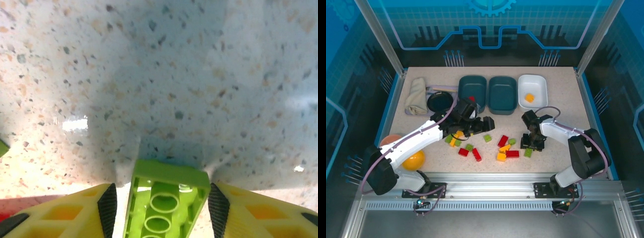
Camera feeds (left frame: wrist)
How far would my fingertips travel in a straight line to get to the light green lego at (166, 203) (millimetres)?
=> 7 mm.
